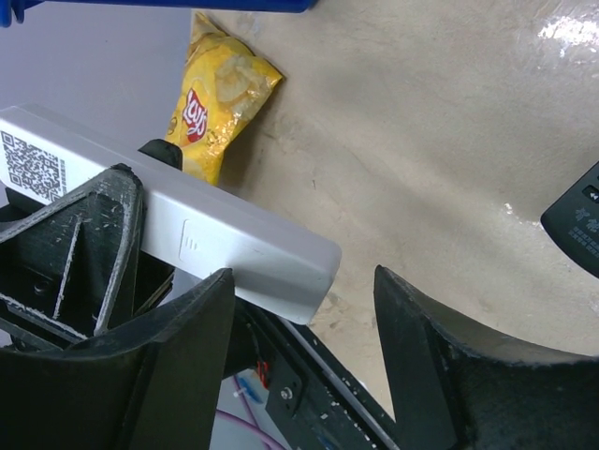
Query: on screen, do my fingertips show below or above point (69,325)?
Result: In the photo, the fingertips are above point (69,325).
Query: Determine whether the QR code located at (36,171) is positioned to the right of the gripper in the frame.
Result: no
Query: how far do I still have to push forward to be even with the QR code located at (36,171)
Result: 3.0 cm more.
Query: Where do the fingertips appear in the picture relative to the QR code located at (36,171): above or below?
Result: In the picture, the fingertips are below the QR code located at (36,171).
